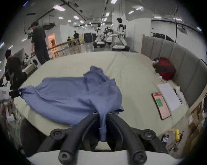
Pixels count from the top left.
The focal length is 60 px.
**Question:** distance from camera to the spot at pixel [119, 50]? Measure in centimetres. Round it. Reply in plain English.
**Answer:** The range from the camera to the spot at pixel [119, 50] is 210 centimeters.

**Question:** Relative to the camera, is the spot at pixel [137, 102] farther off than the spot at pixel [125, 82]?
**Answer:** no

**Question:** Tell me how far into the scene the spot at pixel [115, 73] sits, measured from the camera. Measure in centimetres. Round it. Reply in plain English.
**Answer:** The distance between the lens and the spot at pixel [115, 73] is 44 centimeters.

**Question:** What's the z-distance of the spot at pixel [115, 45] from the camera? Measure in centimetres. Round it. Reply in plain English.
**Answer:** The spot at pixel [115, 45] appears at a camera distance of 220 centimeters.

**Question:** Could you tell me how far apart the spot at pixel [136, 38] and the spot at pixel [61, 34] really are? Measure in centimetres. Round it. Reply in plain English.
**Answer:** The real-world distance between the spot at pixel [136, 38] and the spot at pixel [61, 34] is approximately 664 centimeters.

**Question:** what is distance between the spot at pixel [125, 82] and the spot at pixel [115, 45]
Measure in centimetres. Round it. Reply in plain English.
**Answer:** The Euclidean distance from the spot at pixel [125, 82] to the spot at pixel [115, 45] measures 240 centimeters.

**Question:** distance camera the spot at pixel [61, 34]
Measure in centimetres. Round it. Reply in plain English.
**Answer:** The spot at pixel [61, 34] lies at roughly 409 centimeters from the camera.

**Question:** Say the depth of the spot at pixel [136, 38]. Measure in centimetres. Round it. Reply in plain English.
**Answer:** The spot at pixel [136, 38] sits 217 centimeters from the camera.

